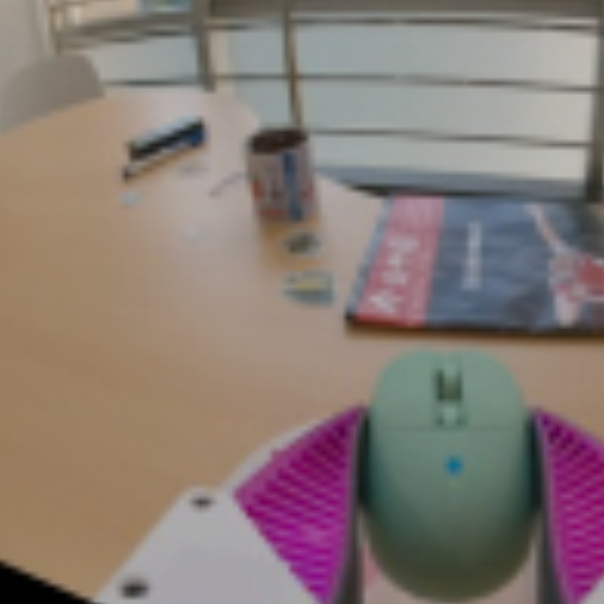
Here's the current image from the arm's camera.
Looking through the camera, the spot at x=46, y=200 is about 29.2 inches away.
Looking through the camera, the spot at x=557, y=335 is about 15.4 inches away.
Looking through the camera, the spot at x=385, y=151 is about 77.9 inches away.
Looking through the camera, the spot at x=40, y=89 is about 54.6 inches away.
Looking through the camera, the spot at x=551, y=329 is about 15.4 inches away.
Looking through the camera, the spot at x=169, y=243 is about 23.2 inches away.
